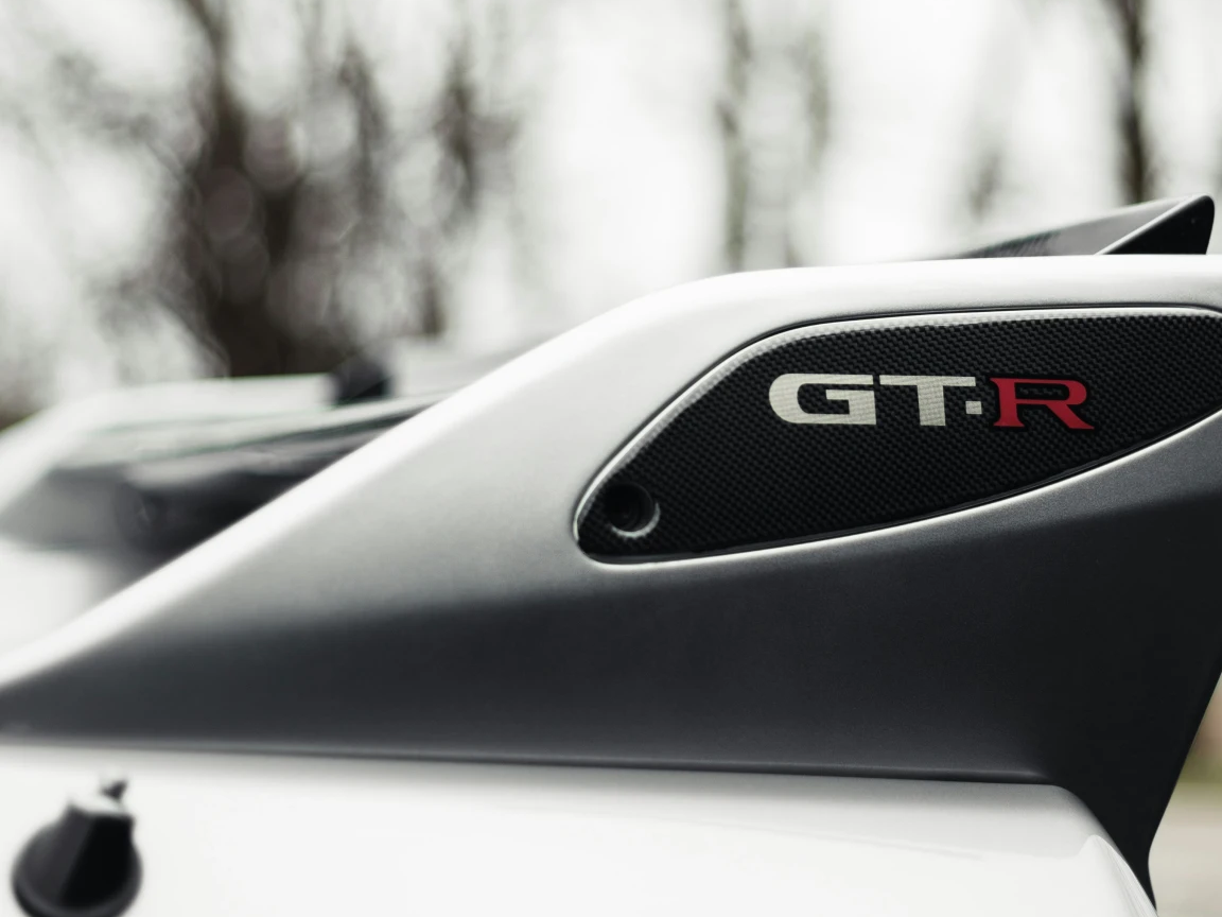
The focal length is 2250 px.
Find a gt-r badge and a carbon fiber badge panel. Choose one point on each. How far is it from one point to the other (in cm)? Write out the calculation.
Gt-r badge: at (928, 395), depth: about 52.4 cm
Carbon fiber badge panel: at (905, 425), depth: about 52.4 cm
Difference in the image plane: about 0.9 cm
Depth difference = 52.4 - 52.4 = 0.0 cm
Total distance = sqrt(difference in the image plane^2 + depth difference^2) = sqrt(0.9^2 + 0.0^2) = 0.9 cm
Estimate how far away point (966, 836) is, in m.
0.499
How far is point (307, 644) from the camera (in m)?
0.506
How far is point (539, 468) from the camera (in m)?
0.518
